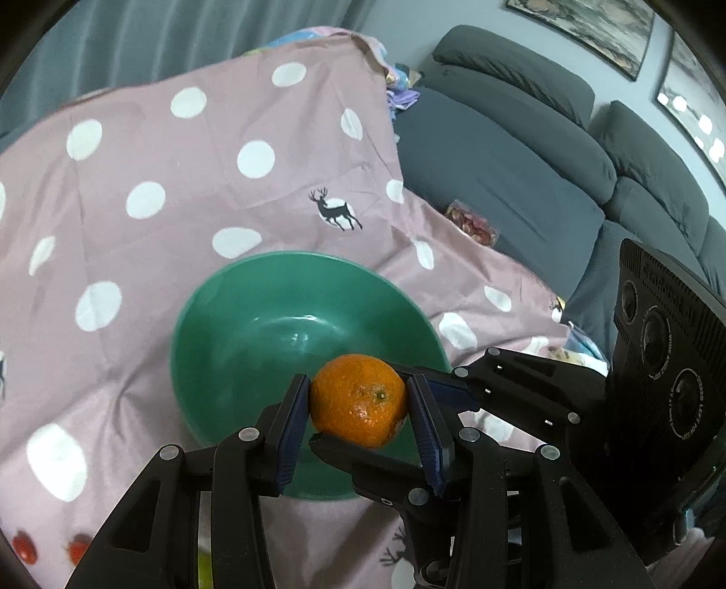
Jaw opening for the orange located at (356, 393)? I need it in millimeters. ~40 mm
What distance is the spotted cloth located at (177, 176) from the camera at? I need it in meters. ~0.338 m
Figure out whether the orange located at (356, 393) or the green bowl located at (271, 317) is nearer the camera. the orange
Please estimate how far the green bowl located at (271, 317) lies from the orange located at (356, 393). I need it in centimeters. ~18.2 cm
